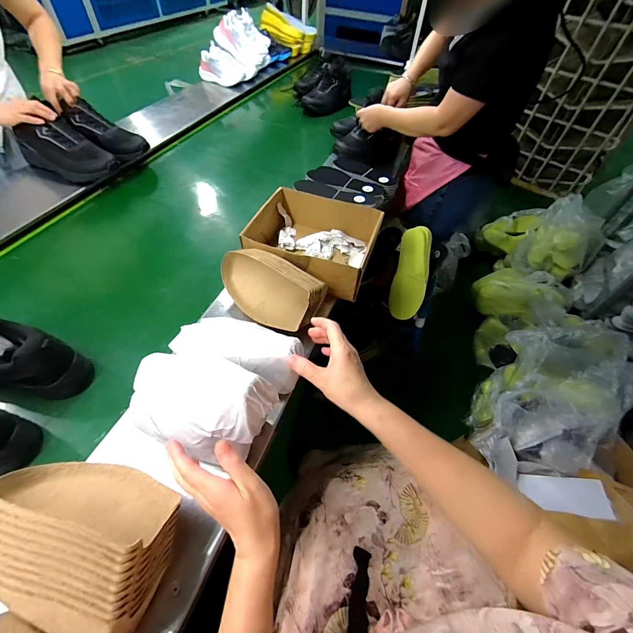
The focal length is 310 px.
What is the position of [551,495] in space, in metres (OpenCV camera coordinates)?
(0.603, 0.460, 0.801)

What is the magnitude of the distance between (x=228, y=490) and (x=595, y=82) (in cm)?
236.0

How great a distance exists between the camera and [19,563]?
30.9cm

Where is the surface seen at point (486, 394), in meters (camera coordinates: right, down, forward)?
(0.625, 0.286, 1.149)

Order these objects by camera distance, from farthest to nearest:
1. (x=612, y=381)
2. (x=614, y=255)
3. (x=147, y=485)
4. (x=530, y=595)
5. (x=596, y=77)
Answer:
1. (x=596, y=77)
2. (x=614, y=255)
3. (x=612, y=381)
4. (x=147, y=485)
5. (x=530, y=595)

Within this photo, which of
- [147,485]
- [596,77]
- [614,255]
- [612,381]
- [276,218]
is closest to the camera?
[147,485]

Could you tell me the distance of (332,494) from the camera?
62.1 centimetres

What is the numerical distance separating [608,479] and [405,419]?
765 mm

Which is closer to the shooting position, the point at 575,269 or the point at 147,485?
the point at 147,485

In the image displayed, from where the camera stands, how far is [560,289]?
136.8 cm

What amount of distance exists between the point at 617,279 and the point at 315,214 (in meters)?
1.271

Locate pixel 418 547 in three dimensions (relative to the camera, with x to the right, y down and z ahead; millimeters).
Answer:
(189, 427, 577)

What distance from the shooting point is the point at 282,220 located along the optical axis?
0.791 metres

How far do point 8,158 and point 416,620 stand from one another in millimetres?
1503

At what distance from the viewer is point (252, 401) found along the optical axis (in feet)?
1.218

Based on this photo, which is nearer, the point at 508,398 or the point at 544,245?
the point at 508,398

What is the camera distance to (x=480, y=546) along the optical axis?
32.8 cm

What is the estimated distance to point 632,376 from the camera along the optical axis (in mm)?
872

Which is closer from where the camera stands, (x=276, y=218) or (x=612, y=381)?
(x=276, y=218)

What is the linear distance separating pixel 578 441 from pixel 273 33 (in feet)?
7.112

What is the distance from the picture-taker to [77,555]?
30.6 cm

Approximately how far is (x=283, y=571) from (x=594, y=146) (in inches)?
93.78

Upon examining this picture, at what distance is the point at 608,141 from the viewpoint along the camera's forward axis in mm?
1692
